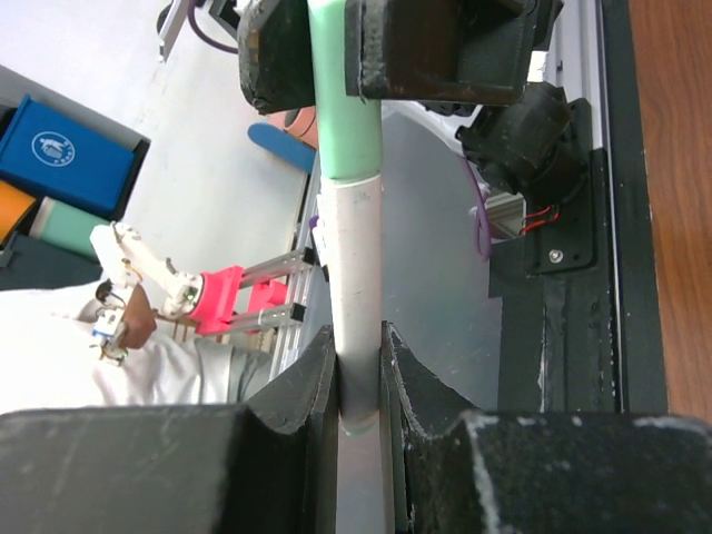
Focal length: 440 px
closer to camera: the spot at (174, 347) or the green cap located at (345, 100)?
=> green cap located at (345, 100)
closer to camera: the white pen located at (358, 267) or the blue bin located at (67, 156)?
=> white pen
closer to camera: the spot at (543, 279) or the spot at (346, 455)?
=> spot at (543, 279)
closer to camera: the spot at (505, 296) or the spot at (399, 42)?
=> spot at (399, 42)
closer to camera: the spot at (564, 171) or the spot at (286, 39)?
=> spot at (286, 39)
